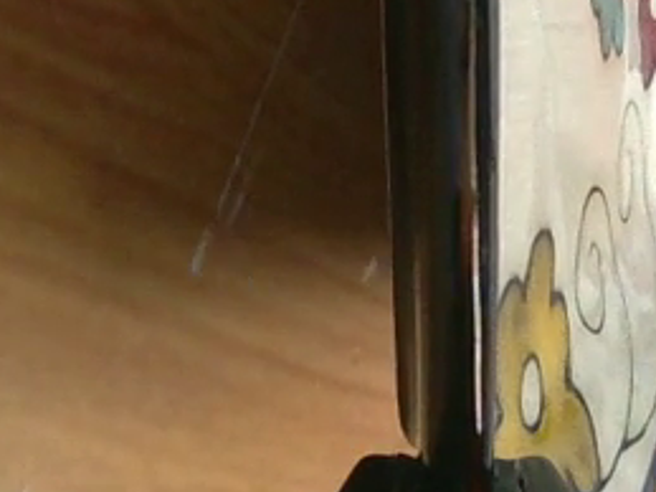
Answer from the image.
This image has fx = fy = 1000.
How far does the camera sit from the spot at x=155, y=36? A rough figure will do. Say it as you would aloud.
Fourteen centimetres
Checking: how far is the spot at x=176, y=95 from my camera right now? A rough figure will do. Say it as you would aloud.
Fourteen centimetres
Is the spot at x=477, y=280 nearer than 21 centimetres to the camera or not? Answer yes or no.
Yes
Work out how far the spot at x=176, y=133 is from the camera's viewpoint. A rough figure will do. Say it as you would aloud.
Fifteen centimetres
